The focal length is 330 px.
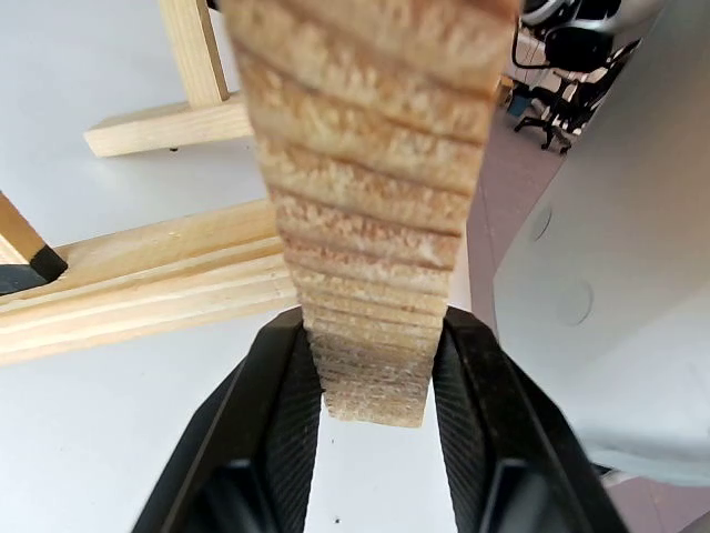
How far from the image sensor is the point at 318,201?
0.188 feet

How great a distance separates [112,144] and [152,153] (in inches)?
1.06

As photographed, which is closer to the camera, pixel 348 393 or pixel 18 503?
pixel 348 393

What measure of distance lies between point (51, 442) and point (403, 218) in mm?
171

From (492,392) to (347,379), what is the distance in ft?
0.12

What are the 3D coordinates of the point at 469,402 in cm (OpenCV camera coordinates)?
(1.8, 2.0, 6.0)

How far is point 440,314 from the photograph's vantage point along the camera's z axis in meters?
0.07

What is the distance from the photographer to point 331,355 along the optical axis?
0.259ft

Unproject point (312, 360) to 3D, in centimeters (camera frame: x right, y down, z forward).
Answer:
(-1.3, 1.7, 7.9)

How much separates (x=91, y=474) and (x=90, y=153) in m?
0.24

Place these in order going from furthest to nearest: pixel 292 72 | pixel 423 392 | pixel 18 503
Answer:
1. pixel 18 503
2. pixel 423 392
3. pixel 292 72

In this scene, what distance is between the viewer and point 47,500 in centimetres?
12.4

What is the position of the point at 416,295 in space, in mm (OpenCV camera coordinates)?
(10, 1, 66)

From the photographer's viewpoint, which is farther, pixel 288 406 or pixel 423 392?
pixel 423 392

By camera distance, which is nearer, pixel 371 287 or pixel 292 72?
pixel 292 72

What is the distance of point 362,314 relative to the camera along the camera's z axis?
7.0 centimetres

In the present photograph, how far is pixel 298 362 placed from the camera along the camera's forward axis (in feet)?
0.23

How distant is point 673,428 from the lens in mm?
112

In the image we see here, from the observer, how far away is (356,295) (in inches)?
2.64

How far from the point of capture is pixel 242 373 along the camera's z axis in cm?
6.5

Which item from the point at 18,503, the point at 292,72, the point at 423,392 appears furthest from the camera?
the point at 18,503

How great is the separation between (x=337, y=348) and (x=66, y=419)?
5.50 inches
